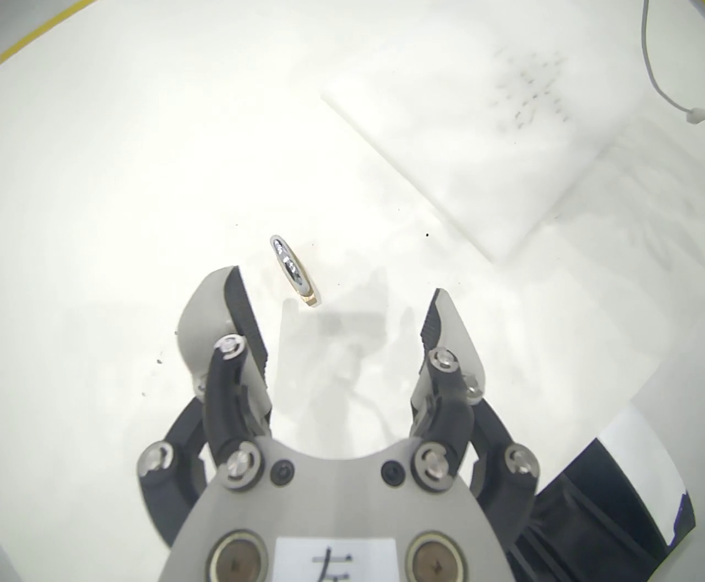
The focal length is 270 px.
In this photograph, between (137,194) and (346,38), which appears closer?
(137,194)

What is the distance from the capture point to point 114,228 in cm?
19.3

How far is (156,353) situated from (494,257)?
26.6 cm

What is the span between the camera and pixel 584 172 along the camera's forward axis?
0.216 metres

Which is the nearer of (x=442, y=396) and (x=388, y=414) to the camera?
(x=442, y=396)

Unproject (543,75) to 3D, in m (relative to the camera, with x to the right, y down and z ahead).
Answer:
(0.187, -0.200, 0.223)

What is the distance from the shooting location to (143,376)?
0.605 ft

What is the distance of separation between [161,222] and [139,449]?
16.7cm

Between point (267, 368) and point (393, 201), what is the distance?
0.158 metres

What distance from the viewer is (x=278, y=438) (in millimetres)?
186

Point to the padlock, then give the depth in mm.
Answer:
(292,270), 138 mm

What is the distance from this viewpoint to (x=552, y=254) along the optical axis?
208 millimetres

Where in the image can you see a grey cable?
[650,72]

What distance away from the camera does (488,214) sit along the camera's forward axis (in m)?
0.208

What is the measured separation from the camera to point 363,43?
0.218 metres

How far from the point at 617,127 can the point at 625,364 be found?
8.64 inches

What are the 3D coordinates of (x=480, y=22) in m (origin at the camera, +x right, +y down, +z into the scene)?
(0.131, -0.255, 0.227)

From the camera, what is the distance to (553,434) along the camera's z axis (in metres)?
0.197

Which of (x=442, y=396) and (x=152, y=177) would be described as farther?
(x=152, y=177)
